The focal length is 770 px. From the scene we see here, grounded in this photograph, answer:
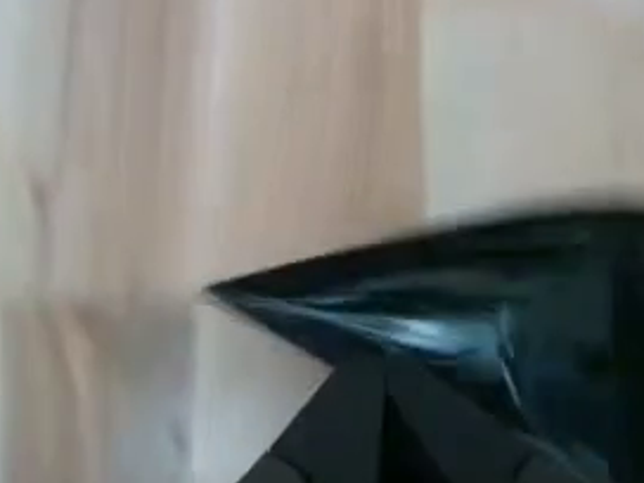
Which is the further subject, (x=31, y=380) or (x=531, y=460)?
(x=31, y=380)

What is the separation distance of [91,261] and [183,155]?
0.028m

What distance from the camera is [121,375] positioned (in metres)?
0.144

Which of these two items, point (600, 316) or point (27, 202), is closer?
point (600, 316)

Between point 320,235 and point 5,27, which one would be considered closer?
point 320,235

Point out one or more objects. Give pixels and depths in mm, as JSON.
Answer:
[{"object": "glossy black teardrop plate", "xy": [567, 339], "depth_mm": 129}]

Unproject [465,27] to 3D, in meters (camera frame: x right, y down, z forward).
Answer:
(0.029, -0.044, 0.158)

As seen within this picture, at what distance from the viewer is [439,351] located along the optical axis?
0.130 m

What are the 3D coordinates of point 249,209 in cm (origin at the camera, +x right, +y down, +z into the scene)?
(-1.4, -0.6, 15.1)

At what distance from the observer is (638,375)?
0.126 metres

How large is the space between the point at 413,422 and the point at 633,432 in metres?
0.059

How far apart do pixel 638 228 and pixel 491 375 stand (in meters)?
0.036

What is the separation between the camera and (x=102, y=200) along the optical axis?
15.6cm

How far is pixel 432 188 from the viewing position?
5.84 inches

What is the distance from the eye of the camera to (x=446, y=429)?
8.0 cm

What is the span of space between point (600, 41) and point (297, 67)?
61 millimetres

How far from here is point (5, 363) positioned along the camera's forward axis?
14.7 cm

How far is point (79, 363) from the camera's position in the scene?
0.146 metres
